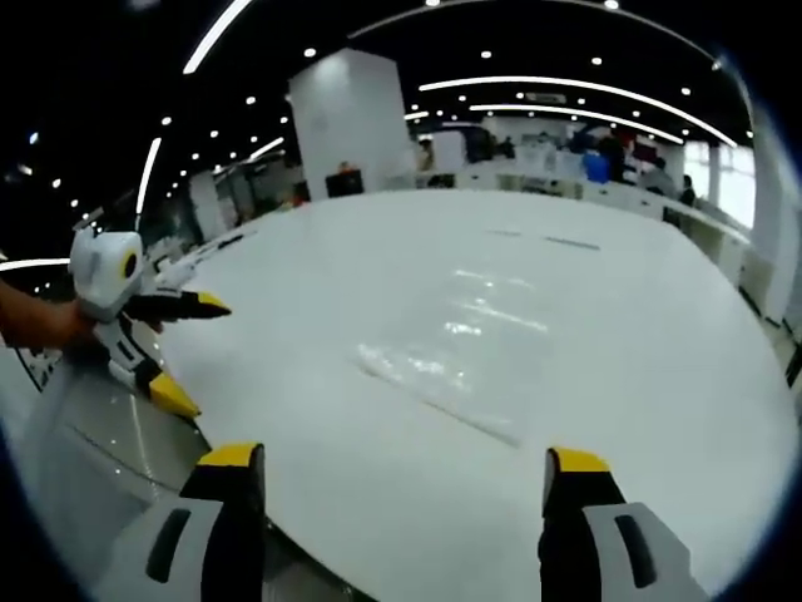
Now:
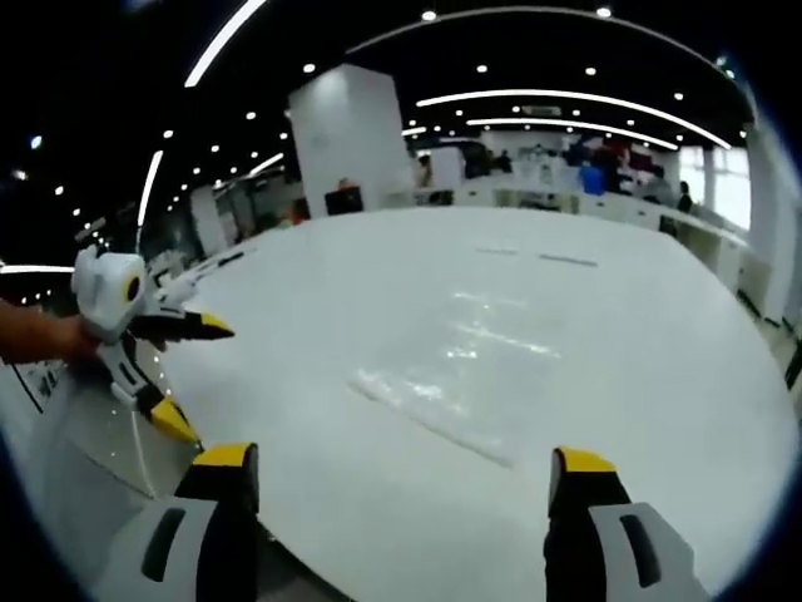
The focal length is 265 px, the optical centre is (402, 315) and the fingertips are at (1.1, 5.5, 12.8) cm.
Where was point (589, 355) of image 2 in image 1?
[592, 337]
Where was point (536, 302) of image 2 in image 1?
[540, 284]
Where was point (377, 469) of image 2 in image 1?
[378, 448]
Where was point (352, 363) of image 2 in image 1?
[353, 339]
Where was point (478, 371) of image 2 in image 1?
[481, 348]
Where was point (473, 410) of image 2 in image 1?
[475, 387]
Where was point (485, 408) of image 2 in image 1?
[488, 384]
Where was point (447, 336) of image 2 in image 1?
[450, 314]
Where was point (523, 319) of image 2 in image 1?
[525, 298]
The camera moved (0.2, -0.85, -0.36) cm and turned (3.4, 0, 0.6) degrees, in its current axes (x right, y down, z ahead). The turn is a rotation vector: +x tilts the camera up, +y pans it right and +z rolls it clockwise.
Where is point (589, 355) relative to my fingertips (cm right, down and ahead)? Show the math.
Match in image 1: (592, 337)
Lens distortion: too large to triangulate
Depth by eye ~ 21.2 cm
Right of the camera ~ 18.5 cm
Down from the camera ~ 4.0 cm
Offset = (right, down, depth) - fingertips = (18.5, 4.0, 21.2) - (1.1, 5.5, 12.8) = (17.4, -1.5, 8.4) cm
Between the fingers? no
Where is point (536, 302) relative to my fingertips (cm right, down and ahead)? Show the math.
Match in image 1: (540, 284)
Lens distortion: small
With the camera's turn undone = (540, 284) rotated by (-3.4, 0, -0.6) degrees = (539, 298)
Shift in y = 298 - 302 = -4 px, too small to triangulate
Depth by eye ~ 30.0 cm
Right of the camera ~ 16.8 cm
Down from the camera ~ -1.5 cm
Offset = (right, down, depth) - fingertips = (16.8, -1.5, 30.0) - (1.1, 5.5, 12.8) = (15.7, -7.0, 17.2) cm
Between the fingers? no
